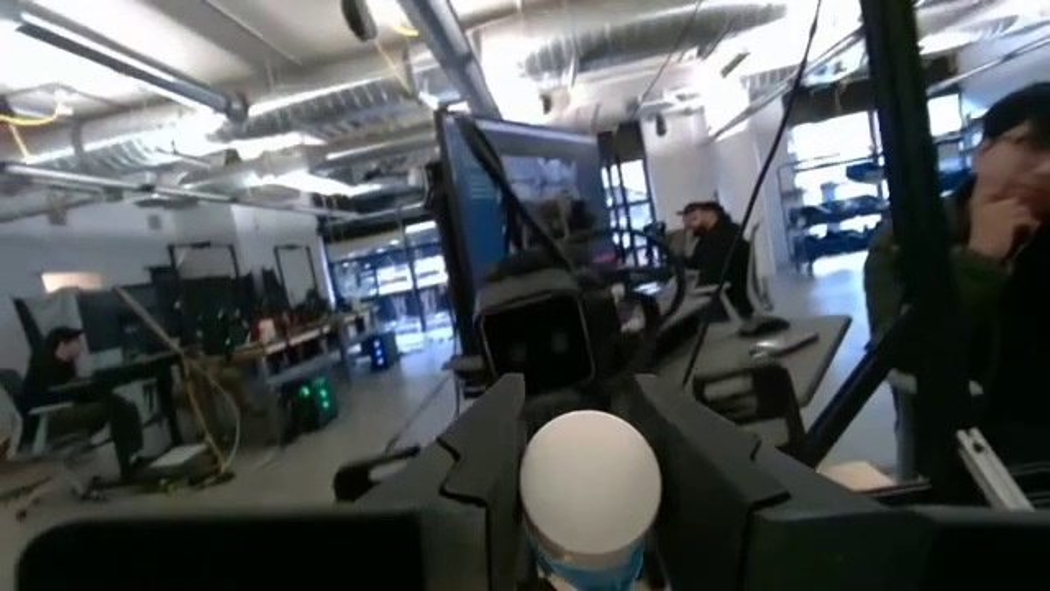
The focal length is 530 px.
Query: Measure the width of the white cap from the image. Tell me briefly.
Result: The breadth of the white cap is about 0.8 in.
